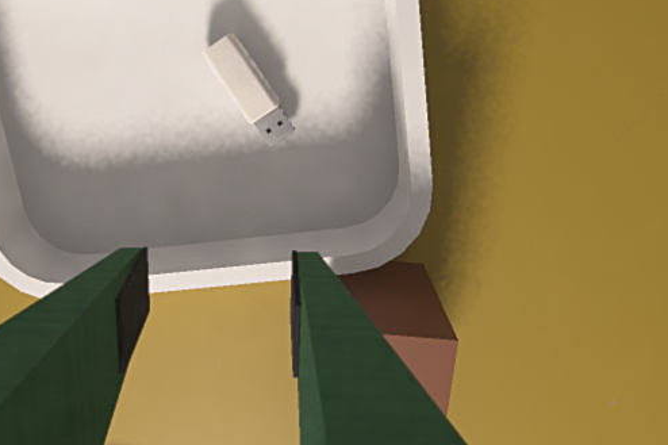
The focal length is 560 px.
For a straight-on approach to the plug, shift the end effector 0 mm to the right and 20 mm up.
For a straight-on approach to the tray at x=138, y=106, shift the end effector 45 mm to the left and 11 mm up.
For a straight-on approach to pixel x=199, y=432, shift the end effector 25 mm to the left and 146 mm down.
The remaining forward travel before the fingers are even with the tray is 122 mm.
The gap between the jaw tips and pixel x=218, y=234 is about 128 mm.
